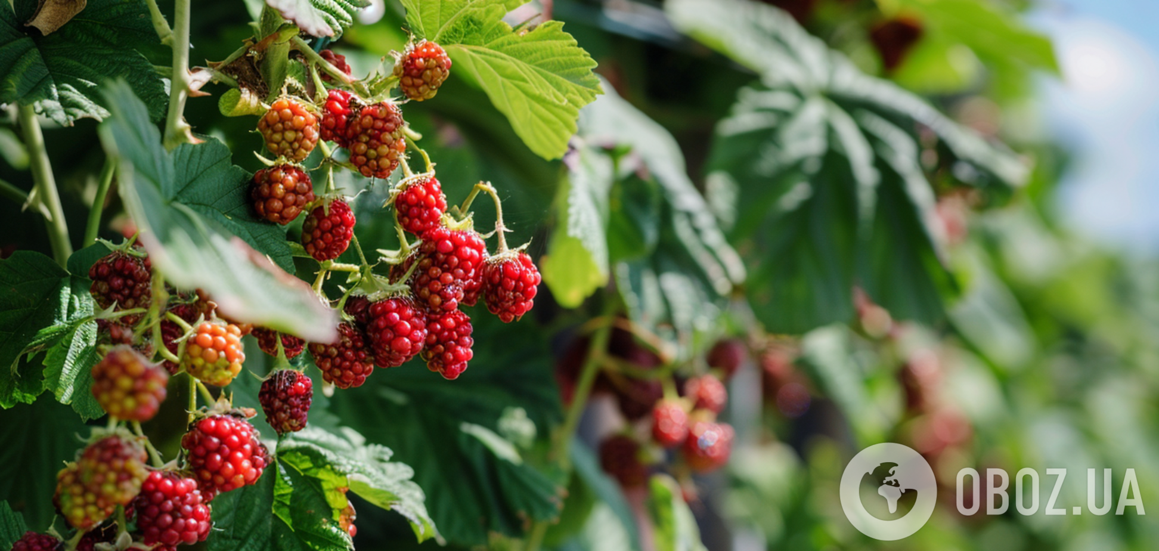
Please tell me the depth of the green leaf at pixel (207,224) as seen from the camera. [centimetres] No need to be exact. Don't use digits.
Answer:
Twenty-one centimetres.
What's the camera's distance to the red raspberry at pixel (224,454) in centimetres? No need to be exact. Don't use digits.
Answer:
Twenty-two centimetres.
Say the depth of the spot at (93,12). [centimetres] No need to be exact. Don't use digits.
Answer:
Twenty-six centimetres.
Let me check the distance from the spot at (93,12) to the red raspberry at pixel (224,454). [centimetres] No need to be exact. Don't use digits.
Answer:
Thirteen centimetres.
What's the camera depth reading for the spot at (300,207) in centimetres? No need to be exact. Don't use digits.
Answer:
Twenty-four centimetres.
